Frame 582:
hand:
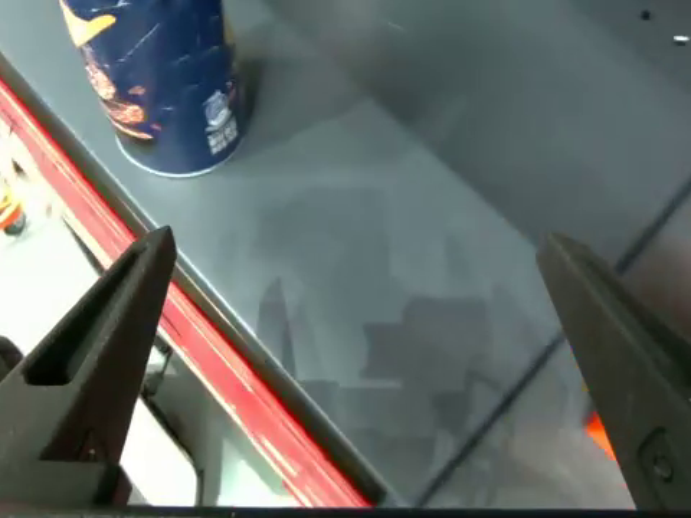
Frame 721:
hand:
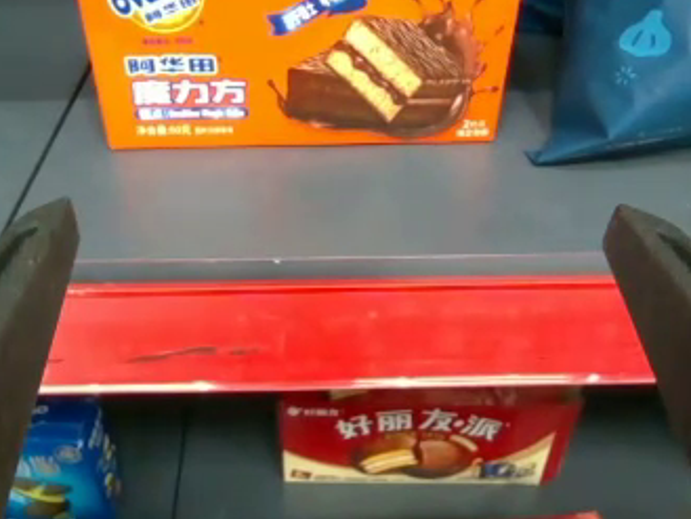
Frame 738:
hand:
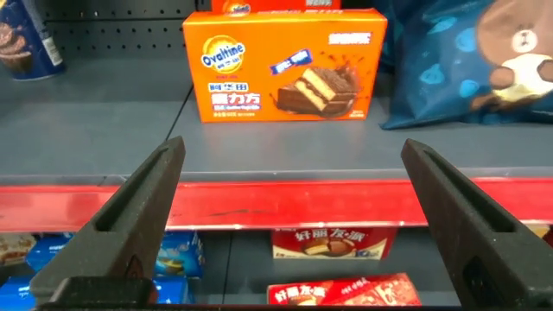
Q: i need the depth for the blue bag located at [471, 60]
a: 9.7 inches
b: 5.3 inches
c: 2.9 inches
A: a: 9.7 inches
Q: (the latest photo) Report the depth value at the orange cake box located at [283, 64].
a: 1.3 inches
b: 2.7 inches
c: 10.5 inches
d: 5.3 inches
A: c: 10.5 inches
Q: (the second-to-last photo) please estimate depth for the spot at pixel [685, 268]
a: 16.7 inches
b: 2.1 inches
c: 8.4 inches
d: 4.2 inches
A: d: 4.2 inches
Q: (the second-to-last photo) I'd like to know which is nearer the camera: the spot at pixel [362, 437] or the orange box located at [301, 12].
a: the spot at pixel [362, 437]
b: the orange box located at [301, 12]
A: b: the orange box located at [301, 12]
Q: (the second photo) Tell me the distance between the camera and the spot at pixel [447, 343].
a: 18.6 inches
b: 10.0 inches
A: b: 10.0 inches
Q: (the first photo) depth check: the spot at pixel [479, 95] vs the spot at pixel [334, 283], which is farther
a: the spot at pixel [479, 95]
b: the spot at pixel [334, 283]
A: a: the spot at pixel [479, 95]
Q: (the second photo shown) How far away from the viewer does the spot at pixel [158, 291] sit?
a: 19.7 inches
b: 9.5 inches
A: b: 9.5 inches
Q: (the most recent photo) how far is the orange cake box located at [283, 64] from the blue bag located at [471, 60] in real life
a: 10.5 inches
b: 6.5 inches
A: b: 6.5 inches
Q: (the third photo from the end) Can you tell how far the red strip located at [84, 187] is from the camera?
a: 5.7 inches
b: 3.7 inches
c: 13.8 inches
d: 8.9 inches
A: d: 8.9 inches
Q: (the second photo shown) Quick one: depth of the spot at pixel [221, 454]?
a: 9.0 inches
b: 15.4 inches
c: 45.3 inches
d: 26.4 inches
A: d: 26.4 inches
